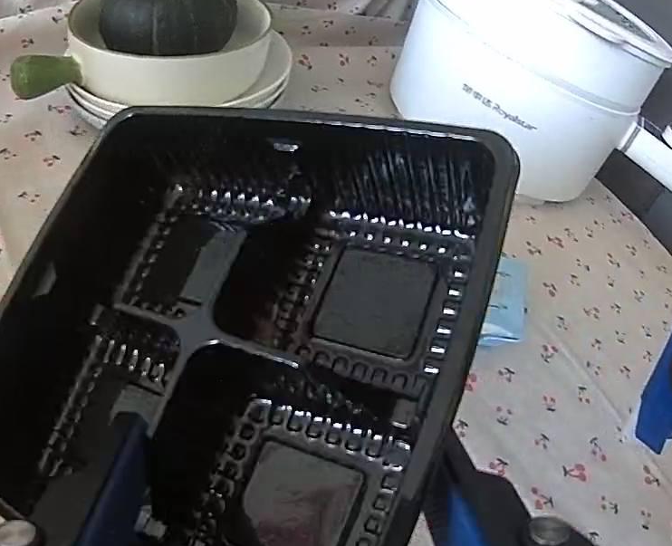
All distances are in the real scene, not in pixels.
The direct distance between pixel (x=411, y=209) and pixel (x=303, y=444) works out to 2.3 inches.
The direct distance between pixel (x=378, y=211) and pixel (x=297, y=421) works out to 2.1 inches.
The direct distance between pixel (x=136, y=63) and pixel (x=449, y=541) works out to 12.6 inches.
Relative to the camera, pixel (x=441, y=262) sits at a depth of 5.0 inches.
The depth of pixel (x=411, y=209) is 5.2 inches.
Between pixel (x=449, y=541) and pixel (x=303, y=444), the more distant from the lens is pixel (x=303, y=444).
